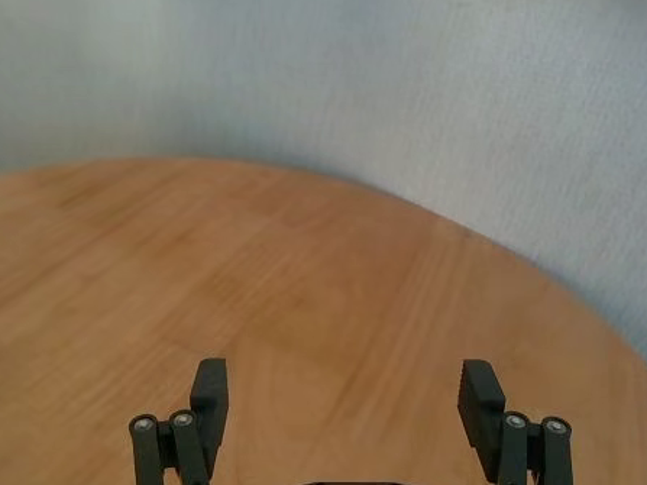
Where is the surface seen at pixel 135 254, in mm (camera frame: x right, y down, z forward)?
(-137, 8, 412)

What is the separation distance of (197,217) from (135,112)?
1.233 feet

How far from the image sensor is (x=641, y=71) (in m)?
0.399

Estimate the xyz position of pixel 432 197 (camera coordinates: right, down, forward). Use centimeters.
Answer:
(10.2, -4.2, 53.9)

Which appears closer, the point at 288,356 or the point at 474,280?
the point at 288,356

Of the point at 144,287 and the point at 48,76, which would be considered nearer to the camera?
the point at 144,287

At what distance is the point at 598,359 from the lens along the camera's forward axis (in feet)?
1.300

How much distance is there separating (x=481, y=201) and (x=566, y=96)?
11.5cm

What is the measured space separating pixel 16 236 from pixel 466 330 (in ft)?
1.074

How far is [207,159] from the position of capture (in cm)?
55.9

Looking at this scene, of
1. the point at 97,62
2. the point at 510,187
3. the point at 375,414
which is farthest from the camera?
the point at 97,62

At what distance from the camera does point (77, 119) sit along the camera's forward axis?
0.866 m

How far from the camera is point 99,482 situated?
0.859 ft

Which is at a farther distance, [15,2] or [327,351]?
[15,2]

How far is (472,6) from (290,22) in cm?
19.1

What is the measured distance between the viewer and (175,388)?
12.41 inches

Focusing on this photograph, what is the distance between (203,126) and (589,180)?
44.5 cm

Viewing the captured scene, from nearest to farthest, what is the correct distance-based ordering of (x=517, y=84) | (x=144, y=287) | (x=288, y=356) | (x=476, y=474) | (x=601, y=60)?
1. (x=476, y=474)
2. (x=288, y=356)
3. (x=144, y=287)
4. (x=601, y=60)
5. (x=517, y=84)

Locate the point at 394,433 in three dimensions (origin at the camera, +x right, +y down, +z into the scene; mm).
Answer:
(38, 104, 315)

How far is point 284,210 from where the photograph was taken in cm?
50.0

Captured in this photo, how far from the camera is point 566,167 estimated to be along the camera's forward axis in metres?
0.454

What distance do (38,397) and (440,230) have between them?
0.348 meters

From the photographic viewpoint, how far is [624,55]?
40.2cm
